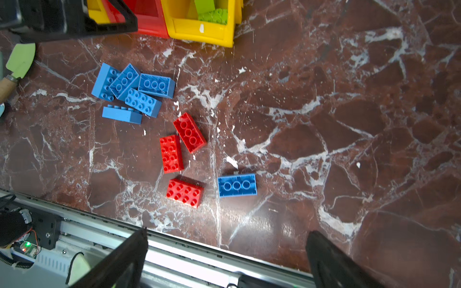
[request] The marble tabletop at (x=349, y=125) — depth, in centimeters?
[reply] Roughly 26.2 cm.
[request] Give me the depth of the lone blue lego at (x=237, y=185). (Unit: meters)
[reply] Roughly 0.278 m.
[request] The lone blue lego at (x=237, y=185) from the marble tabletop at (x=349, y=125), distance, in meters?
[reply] Roughly 0.204 m.
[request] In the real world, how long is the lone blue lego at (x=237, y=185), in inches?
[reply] Roughly 2.6 in.
